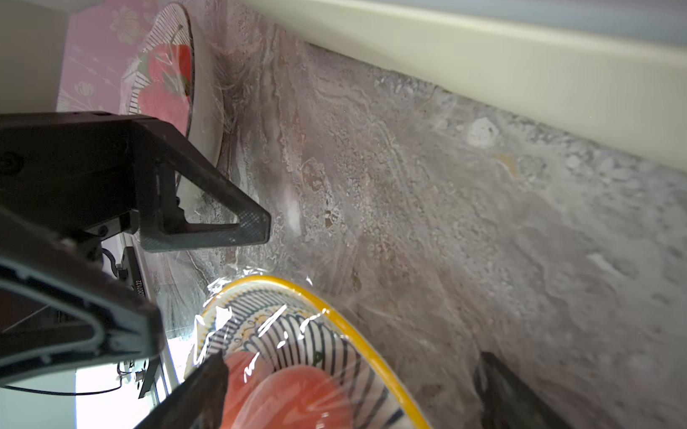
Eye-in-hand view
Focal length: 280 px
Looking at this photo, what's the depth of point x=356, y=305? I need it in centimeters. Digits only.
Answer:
14.0
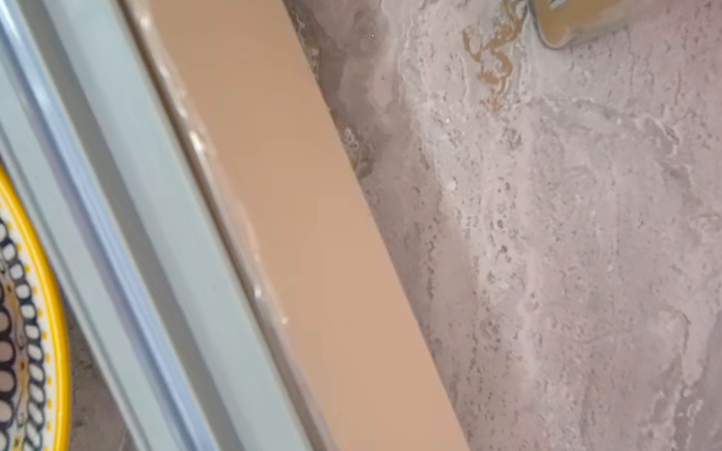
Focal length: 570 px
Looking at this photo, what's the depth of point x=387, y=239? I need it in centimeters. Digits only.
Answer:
19.0
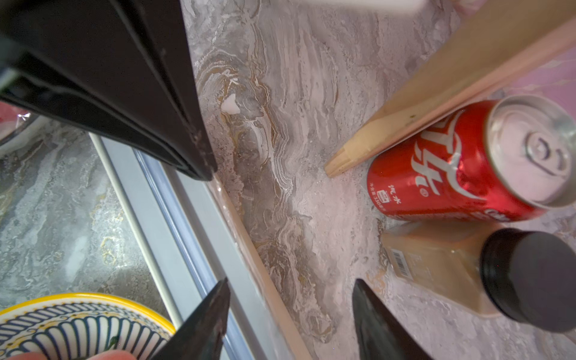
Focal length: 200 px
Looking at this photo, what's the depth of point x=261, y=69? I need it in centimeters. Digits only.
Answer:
21.8
